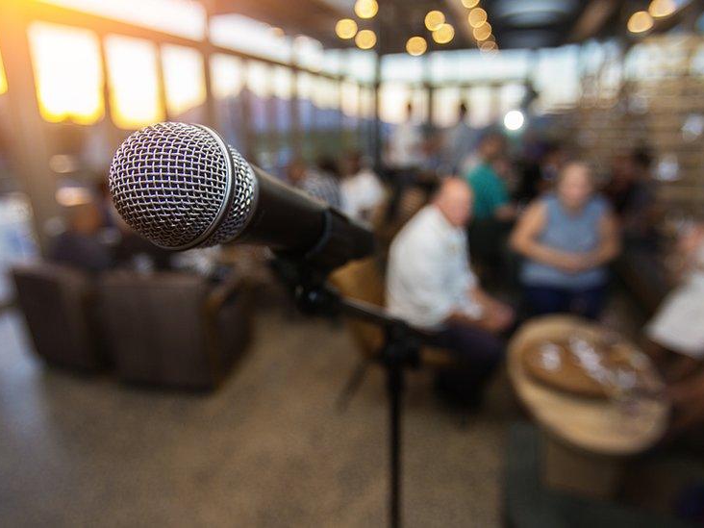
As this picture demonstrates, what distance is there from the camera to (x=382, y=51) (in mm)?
2140

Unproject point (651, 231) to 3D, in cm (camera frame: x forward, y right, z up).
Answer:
(442, 298, 33)

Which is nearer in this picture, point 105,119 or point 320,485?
point 320,485

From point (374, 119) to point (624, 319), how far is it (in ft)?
10.3

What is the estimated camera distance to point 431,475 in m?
2.21

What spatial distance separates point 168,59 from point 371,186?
298cm

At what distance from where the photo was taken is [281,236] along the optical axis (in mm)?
722

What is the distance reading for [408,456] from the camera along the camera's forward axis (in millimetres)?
2351

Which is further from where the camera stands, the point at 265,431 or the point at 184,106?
the point at 184,106

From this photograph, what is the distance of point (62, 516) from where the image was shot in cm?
193

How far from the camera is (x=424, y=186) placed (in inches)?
212

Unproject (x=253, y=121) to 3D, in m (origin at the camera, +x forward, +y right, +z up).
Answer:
(7.76, -1.78, 2.55)

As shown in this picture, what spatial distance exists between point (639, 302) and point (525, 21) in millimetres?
7457

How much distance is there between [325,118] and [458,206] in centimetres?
935

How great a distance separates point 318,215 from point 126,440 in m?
2.32

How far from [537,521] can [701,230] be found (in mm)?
2382

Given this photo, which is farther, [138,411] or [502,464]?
[138,411]

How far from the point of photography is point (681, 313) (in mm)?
2681

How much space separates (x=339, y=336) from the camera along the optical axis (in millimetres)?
3774

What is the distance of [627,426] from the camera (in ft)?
6.15

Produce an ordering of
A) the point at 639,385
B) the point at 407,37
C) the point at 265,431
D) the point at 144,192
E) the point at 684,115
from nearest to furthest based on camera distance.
the point at 144,192 < the point at 639,385 < the point at 265,431 < the point at 684,115 < the point at 407,37

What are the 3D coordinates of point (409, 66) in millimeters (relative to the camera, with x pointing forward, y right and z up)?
(12808, 1660, 5778)

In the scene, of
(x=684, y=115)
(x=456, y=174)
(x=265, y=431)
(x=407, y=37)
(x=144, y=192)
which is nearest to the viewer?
(x=144, y=192)
